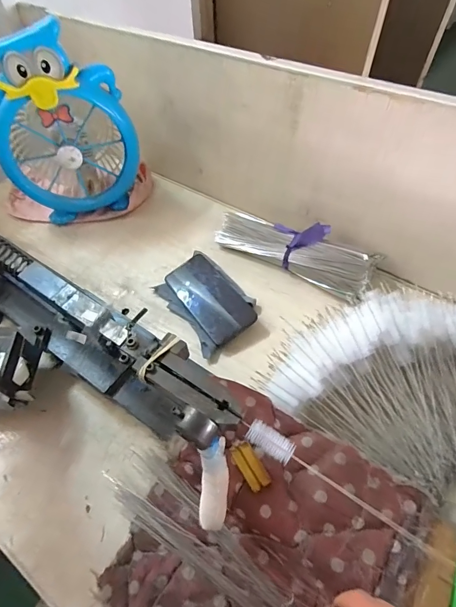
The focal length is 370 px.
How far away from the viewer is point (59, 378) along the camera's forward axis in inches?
20.81

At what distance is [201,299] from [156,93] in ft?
1.23

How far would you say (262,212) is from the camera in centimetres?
68.0

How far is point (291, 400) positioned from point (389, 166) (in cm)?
32.5

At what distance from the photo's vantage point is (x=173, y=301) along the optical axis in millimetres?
592

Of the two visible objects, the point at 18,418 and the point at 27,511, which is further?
the point at 18,418

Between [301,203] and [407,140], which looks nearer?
[407,140]

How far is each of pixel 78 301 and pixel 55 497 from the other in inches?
9.75

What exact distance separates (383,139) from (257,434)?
38.4cm

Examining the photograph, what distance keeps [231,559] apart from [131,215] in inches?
23.03

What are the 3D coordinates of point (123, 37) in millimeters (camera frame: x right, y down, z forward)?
(-168, -429, 575)

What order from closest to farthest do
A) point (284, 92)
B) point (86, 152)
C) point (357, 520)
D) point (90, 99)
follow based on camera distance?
point (357, 520) < point (284, 92) < point (90, 99) < point (86, 152)

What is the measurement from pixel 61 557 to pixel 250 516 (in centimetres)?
22.4

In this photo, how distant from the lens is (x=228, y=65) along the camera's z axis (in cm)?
51.7

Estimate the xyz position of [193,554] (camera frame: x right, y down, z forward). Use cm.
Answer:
(-3.8, 27.3, 40.1)

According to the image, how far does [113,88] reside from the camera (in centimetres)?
57.4

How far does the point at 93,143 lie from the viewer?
0.72 meters

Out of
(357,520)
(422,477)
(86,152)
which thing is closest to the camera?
(357,520)

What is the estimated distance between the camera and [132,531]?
420mm

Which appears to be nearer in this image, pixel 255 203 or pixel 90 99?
pixel 90 99

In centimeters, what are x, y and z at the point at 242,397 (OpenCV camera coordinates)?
(1.6, 10.9, 43.0)

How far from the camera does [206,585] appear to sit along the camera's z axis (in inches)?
15.10

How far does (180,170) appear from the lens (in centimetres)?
72.5
